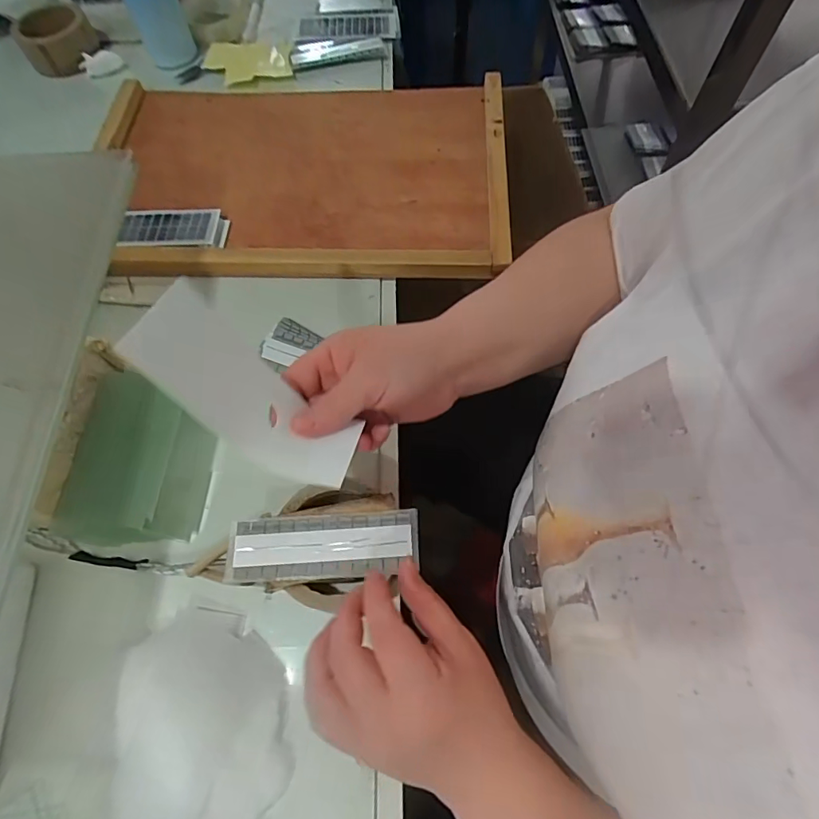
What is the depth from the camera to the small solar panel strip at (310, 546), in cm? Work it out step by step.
Opposite edges: (227, 553), (418, 542)
Actual size across the line of sight ≈ 13.7 cm
Size in the image = √((418 - 227)² + (553 - 542)²) = 191 px
Focal length ≈ 490 px
Distance from the camera = focal length · actual size / size in the image = 490 · 13.7 / 191 = 35.1 cm
